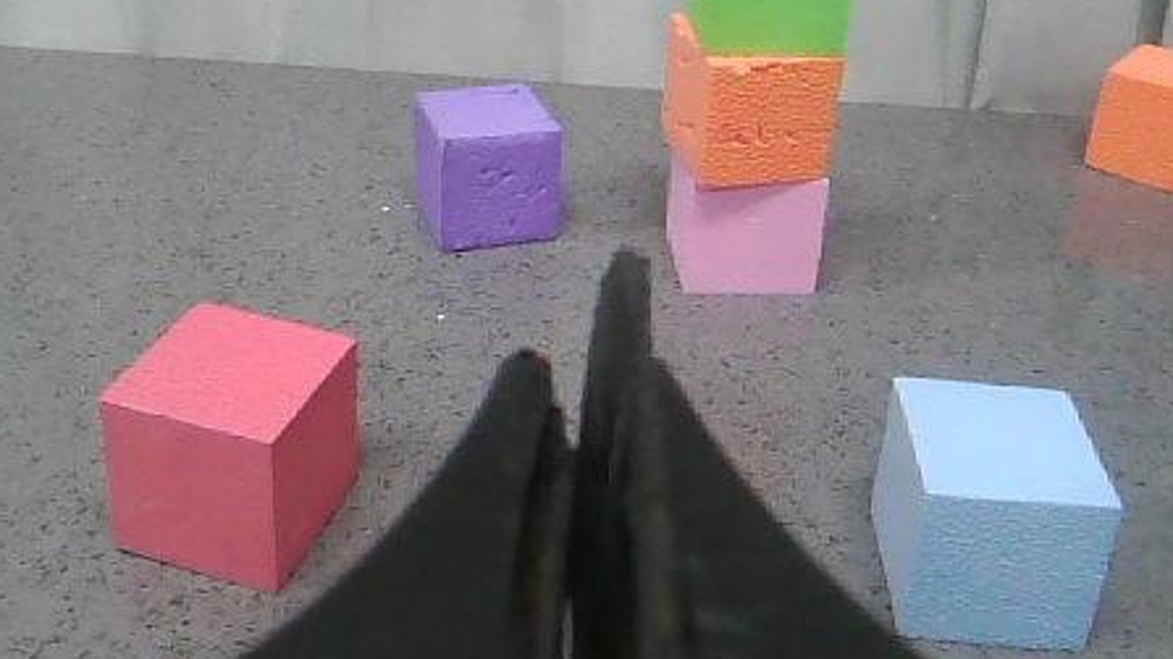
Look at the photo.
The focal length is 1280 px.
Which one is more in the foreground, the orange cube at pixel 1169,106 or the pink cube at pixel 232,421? the pink cube
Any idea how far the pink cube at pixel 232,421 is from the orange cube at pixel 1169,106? 533 millimetres
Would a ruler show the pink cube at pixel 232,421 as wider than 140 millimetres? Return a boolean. false
